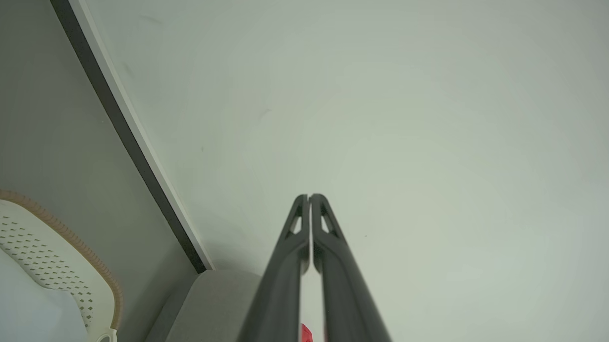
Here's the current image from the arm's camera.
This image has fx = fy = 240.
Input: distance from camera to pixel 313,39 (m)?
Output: 0.479 m
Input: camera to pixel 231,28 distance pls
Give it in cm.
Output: 47.6 cm
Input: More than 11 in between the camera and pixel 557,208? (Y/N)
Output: Y
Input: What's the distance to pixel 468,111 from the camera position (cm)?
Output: 53.0 cm
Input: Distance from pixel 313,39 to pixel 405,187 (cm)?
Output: 42.0 cm
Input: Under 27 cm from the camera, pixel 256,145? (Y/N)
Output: N
